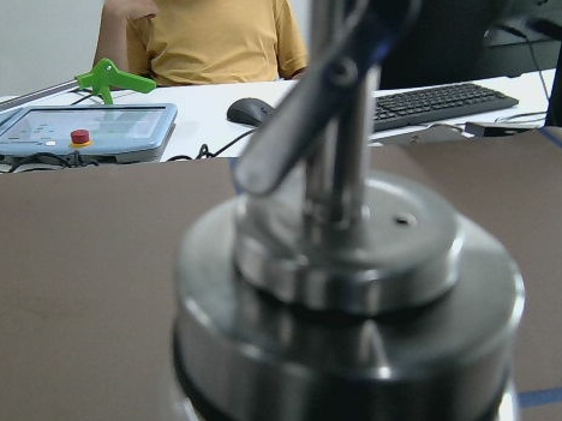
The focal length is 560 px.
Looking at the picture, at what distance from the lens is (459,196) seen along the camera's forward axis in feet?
1.880

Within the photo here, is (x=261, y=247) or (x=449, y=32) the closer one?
(x=261, y=247)

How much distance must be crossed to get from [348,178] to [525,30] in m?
0.792

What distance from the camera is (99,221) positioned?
0.521 m

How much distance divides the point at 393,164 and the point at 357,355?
0.529 metres

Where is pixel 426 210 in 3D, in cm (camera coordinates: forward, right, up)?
(16.0, 4.2, 0.0)

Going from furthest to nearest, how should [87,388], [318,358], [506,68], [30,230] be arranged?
[506,68]
[30,230]
[87,388]
[318,358]

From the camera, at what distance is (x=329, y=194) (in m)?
0.149

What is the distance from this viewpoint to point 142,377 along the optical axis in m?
0.347

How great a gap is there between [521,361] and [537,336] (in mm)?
31

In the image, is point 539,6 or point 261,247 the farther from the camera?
point 539,6

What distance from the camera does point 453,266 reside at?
148 mm

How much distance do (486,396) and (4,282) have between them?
394 mm

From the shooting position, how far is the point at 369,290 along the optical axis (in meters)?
0.136

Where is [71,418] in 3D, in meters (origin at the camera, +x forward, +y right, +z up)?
(0.318, -0.121, -0.120)

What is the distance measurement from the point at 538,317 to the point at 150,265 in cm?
29.7

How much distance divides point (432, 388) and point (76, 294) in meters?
0.347

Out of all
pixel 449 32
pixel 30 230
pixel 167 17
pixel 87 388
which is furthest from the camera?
pixel 167 17

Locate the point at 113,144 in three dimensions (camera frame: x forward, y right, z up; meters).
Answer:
(0.884, -0.270, 0.106)

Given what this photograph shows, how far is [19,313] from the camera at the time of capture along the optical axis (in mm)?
400

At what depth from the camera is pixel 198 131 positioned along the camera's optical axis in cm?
100.4

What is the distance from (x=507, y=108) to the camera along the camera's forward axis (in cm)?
111.8

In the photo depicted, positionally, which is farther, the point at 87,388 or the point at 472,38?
the point at 472,38
